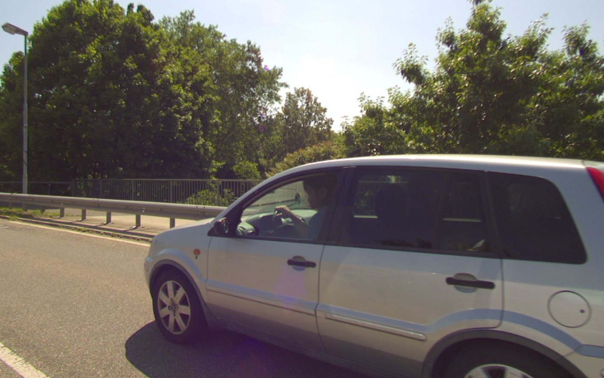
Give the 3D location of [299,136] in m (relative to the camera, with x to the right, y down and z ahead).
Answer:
(-0.33, -5.88, 48.71)

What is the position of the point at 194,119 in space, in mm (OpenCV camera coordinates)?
(-6437, -4020, 24685)

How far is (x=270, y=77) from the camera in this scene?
38983 mm

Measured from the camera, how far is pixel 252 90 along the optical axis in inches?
1524

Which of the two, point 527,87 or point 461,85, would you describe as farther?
point 461,85

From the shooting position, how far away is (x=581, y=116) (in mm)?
11229

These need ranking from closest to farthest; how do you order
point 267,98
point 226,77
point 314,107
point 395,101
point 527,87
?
point 527,87 → point 395,101 → point 226,77 → point 267,98 → point 314,107

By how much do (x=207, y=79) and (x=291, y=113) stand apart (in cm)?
2585

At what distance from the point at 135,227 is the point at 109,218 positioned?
1.24 m

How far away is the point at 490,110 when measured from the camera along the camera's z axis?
11127 mm

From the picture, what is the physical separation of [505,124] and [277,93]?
1322 inches

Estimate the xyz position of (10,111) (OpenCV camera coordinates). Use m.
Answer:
(-14.96, -3.80, 20.16)

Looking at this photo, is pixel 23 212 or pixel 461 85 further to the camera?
pixel 23 212

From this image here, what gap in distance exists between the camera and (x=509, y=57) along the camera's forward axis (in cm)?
1253

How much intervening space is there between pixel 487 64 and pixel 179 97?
16.2 meters

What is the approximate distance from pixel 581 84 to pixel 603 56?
150cm

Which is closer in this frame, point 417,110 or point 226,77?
point 417,110

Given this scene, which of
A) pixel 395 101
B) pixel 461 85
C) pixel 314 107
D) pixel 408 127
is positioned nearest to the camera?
pixel 461 85

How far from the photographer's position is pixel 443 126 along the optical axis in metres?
12.7

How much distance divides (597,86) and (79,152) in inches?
818

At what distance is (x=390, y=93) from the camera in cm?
1479

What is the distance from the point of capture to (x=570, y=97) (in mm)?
12356

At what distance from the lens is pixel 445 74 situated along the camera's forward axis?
1310 centimetres
